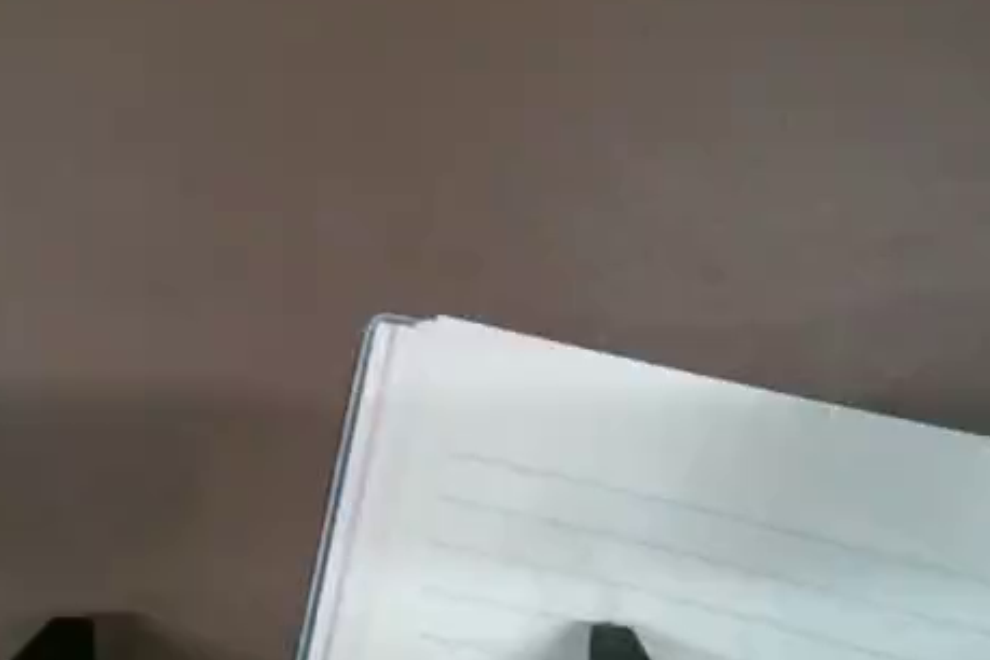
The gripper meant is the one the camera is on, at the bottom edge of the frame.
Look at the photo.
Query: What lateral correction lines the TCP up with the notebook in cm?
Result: 8.5 cm to the right
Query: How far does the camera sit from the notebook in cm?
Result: 14.0 cm
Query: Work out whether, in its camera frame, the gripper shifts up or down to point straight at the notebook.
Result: up
